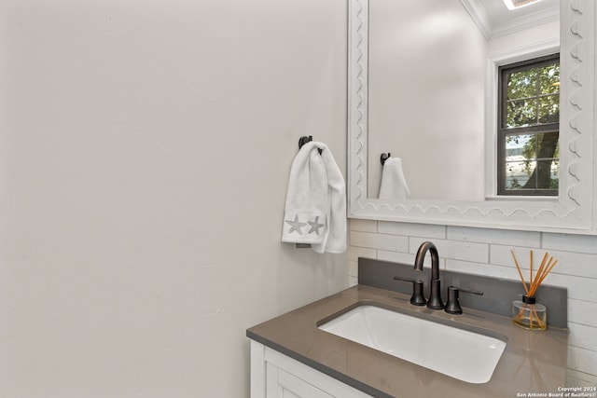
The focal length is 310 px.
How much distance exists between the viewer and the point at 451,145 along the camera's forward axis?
1055 mm

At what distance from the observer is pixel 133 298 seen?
683mm

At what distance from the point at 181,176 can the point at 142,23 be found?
1.12ft

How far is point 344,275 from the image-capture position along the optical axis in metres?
1.27

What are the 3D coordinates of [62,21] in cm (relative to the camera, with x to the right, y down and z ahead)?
(-44, -33, 57)

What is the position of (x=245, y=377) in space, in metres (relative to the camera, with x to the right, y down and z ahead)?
(-0.15, 0.52, 0.90)

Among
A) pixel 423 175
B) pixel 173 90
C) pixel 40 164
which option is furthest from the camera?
pixel 423 175

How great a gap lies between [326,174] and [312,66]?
1.29 feet

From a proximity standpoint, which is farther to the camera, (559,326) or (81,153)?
(559,326)

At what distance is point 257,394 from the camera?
84 centimetres

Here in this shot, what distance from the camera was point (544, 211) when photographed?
867 mm

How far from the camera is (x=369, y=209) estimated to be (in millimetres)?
1229

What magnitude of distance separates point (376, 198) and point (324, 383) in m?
0.72

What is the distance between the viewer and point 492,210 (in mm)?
958

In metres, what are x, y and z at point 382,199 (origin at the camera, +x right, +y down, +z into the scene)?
(0.33, 0.00, 1.21)

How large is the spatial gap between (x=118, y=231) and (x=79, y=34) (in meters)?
0.39

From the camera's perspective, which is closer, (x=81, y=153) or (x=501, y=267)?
(x=81, y=153)

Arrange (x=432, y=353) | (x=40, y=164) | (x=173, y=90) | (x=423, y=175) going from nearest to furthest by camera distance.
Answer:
1. (x=40, y=164)
2. (x=173, y=90)
3. (x=432, y=353)
4. (x=423, y=175)

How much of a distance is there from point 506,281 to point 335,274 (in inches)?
22.0

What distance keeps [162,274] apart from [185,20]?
610 mm

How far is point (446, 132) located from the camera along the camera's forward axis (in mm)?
1067

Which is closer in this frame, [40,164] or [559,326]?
[40,164]

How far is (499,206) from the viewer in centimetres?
95
